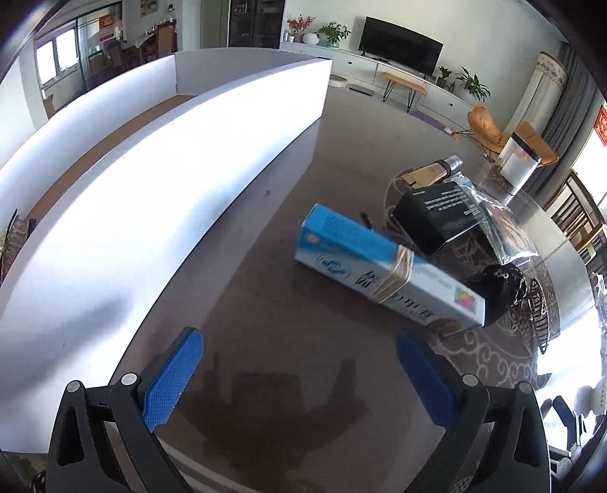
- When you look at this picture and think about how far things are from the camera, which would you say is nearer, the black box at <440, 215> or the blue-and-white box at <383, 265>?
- the blue-and-white box
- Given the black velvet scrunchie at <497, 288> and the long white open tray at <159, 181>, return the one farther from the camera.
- the black velvet scrunchie
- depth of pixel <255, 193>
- around 20.2 centimeters
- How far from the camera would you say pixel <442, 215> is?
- around 16.9 centimeters
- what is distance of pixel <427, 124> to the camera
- around 38.4 centimeters
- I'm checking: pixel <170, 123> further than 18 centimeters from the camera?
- no
